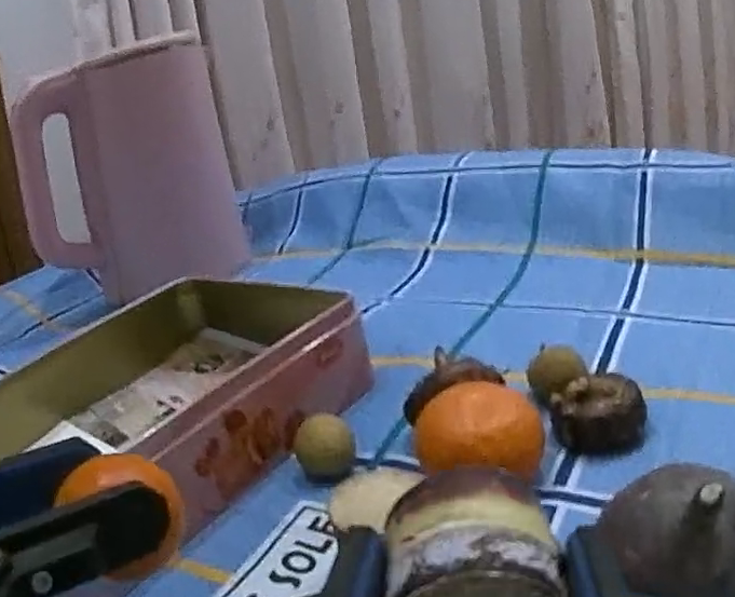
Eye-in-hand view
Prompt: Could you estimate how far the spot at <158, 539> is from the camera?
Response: about 15.1 cm

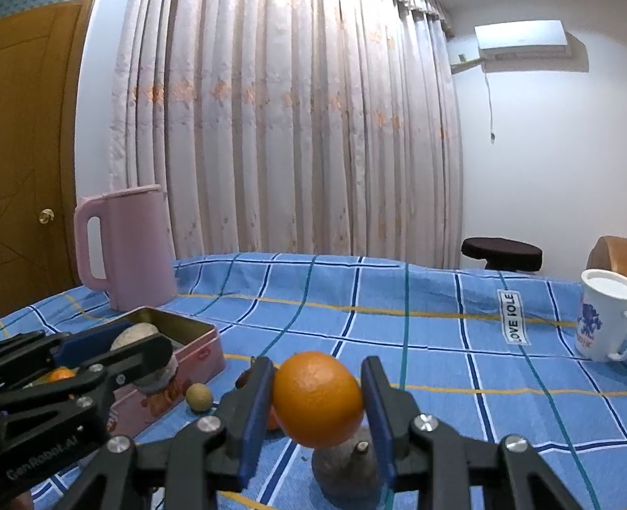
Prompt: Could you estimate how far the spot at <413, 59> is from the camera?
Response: about 185.0 cm

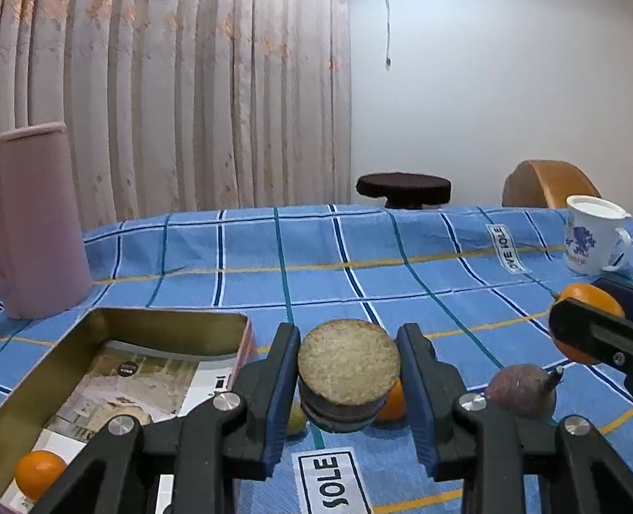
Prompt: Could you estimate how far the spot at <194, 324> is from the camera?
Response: about 26.9 cm

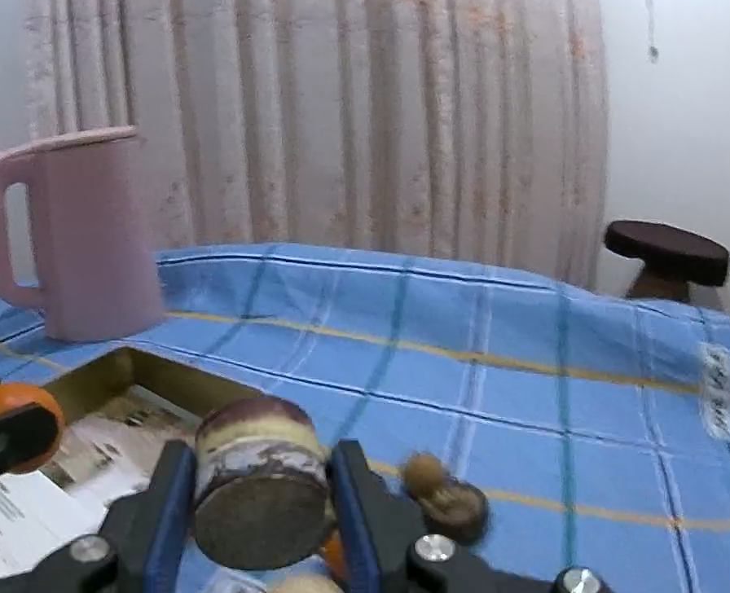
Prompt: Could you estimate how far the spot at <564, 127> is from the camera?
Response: about 207.0 cm

